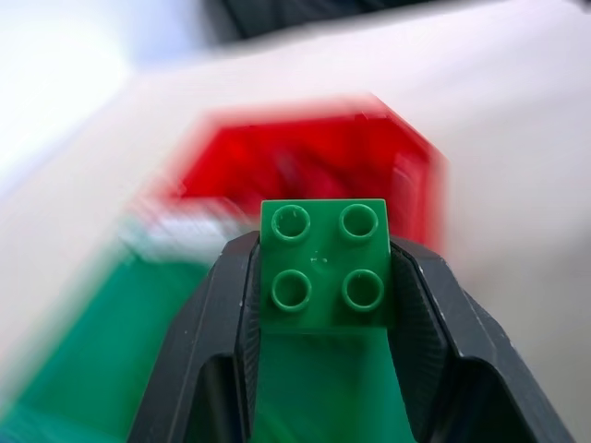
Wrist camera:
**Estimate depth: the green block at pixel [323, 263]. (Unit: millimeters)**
85 millimeters

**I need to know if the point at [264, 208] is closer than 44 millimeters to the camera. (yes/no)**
No

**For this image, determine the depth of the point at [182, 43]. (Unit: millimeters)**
773 millimeters

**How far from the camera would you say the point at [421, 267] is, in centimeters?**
7.3 centimeters

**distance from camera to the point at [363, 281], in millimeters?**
82 millimeters

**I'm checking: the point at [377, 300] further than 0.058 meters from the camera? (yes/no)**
Yes

